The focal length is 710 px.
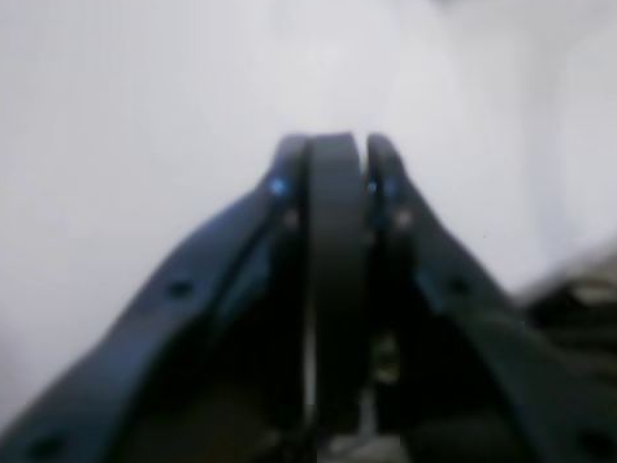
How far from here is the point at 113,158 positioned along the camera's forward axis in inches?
7.47

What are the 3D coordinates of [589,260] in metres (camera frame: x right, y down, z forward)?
(0.076, 0.008, 0.189)

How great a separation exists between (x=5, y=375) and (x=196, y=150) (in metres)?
0.074

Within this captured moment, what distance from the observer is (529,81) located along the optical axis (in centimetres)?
19.5

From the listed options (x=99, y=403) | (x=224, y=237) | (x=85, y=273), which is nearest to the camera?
(x=99, y=403)

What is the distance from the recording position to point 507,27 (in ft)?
0.646

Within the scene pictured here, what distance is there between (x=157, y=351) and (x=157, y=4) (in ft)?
0.477

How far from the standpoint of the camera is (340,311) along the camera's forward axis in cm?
9.8

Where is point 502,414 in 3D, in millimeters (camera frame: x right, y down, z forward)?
(19, 18, 68)

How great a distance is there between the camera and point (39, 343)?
0.591 feet

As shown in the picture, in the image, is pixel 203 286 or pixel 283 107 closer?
pixel 203 286

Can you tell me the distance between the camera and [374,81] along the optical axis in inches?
7.65

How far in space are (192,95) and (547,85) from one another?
9.9 cm

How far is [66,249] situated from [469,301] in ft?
0.428

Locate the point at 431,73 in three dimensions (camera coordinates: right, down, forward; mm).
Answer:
(34, -44, 195)

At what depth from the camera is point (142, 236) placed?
18.6 centimetres

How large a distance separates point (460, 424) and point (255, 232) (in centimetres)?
3.7

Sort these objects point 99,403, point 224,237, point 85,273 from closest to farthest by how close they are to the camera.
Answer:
point 99,403, point 224,237, point 85,273

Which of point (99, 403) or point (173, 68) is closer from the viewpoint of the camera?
point (99, 403)

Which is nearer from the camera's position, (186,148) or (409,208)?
(409,208)

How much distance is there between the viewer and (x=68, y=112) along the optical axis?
0.192 m

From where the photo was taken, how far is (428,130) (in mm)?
193

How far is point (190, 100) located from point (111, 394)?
0.134m
